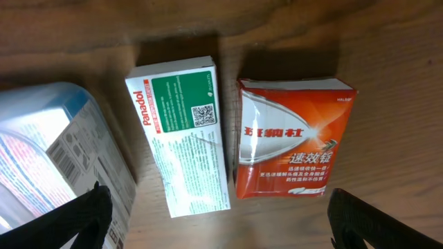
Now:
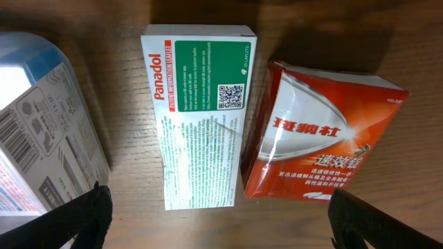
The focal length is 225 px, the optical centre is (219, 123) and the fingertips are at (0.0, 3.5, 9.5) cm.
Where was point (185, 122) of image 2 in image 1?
[171, 140]
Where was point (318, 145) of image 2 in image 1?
[287, 146]
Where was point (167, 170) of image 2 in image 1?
[165, 182]
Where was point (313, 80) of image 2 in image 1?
[268, 92]
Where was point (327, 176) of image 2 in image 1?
[304, 172]
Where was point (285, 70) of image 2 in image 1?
[244, 88]
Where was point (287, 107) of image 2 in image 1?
[252, 117]
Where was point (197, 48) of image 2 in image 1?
[169, 81]
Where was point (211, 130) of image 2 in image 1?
[193, 144]
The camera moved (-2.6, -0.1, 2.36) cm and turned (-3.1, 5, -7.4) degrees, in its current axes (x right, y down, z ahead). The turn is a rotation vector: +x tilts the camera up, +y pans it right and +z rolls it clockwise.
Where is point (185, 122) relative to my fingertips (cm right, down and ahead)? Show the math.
Same point in image 1: (171, 140)
Lens distortion: small
Without the rotation = (171, 140) rotated by (3.1, -5, 7.4) degrees = (149, 120)
Shift in x = 149 - 185 = -36 px
Pixels from centre = 149 - 219 = -70 px
Depth = (focal length × move right - pixels from centre × move ahead) / shift = (225 × (-2.6) - (-70) × 2.36) / (-36) = (-585 - (-165.2)) / (-36) = -419.8 / (-36) = 11.7 cm
Right of the camera = (x - centre x) × depth / focal length = (185 - 219) × 11.7 / 225 = -1.8 cm
Down from the camera = (y - centre y) × depth / focal length = (122 - 123) × 11.7 / 225 = -0.1 cm
Offset = (right, down, depth) - fingertips = (-1.8, -0.1, 11.7) - (0.0, 3.5, 9.5) = (-1.8, -3.6, 2.2) cm
Between the fingers? no
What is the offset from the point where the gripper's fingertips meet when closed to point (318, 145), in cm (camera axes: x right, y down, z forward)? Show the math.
Same point in image 1: (287, 146)
Lens distortion: small
Without the rotation = (287, 146) rotated by (3.1, -5, 7.4) degrees = (263, 141)
Shift in x = 263 - 318 = -55 px
Pixels from centre = 263 - 219 = 44 px
Depth = (focal length × move right - pixels from centre × move ahead) / shift = (225 × (-2.6) - 44 × 2.36) / (-55) = (-585 - 103.84) / (-55) = -688.84 / (-55) = 12.5 cm
Right of the camera = (x - centre x) × depth / focal length = (318 - 219) × 12.5 / 225 = 5.5 cm
Down from the camera = (y - centre y) × depth / focal length = (145 - 123) × 12.5 / 225 = 1.2 cm
Offset = (right, down, depth) - fingertips = (5.5, 1.2, 12.5) - (0.0, 3.5, 9.5) = (5.5, -2.3, 3.0) cm
Between the fingers? no
